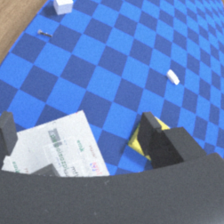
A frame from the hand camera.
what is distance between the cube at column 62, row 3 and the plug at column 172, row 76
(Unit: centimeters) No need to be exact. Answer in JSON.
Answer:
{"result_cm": 31}
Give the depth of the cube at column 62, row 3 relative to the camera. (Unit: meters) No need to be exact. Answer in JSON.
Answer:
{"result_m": 0.28}
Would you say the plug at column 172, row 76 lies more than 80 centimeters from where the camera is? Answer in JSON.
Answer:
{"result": false}
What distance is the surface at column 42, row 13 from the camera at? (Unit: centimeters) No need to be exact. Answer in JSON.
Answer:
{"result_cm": 30}
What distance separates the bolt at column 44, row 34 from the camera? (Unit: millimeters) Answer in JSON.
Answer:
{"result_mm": 286}
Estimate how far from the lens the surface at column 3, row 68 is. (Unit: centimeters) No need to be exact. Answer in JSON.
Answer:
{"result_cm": 26}
